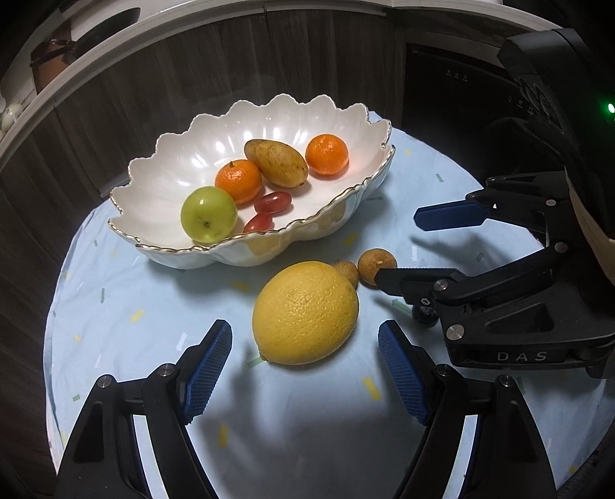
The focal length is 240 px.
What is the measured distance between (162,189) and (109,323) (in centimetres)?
15.9

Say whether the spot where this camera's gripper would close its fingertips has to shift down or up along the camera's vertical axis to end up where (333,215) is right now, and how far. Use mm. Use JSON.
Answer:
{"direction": "up", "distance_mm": 62}

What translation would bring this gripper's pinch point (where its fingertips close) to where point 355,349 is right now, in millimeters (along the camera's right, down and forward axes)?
(31, 19, 6)

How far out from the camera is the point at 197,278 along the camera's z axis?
0.18 m

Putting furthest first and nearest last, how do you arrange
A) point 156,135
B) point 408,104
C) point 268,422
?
point 408,104
point 156,135
point 268,422

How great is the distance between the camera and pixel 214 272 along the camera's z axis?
181 mm

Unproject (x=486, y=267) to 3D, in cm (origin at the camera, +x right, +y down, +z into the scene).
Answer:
(15.1, 0.5, 15.4)

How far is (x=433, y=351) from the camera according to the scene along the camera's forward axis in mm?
127

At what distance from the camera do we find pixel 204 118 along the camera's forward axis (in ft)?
0.87

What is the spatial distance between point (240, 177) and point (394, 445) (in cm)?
23.5

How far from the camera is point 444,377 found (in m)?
0.07

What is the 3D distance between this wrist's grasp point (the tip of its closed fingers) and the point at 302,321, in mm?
26

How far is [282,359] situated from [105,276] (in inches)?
8.62

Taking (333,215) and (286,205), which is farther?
(286,205)

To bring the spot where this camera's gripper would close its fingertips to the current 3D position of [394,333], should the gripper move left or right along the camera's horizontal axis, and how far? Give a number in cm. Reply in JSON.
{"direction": "right", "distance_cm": 4.1}

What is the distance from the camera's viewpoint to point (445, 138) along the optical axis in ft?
1.68

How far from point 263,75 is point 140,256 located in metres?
0.53

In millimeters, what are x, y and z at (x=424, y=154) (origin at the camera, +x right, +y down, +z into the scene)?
(153, -138, 252)

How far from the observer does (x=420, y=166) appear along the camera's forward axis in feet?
0.78

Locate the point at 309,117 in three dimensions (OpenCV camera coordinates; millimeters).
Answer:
(6, -188, 267)

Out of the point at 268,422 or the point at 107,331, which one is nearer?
the point at 268,422

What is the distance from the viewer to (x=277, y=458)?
9.7cm

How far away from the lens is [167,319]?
158mm

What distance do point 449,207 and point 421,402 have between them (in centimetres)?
12.4

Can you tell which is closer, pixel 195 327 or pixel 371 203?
pixel 195 327

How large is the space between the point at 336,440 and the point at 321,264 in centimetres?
10.1

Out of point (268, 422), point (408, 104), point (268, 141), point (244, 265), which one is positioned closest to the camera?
point (268, 422)
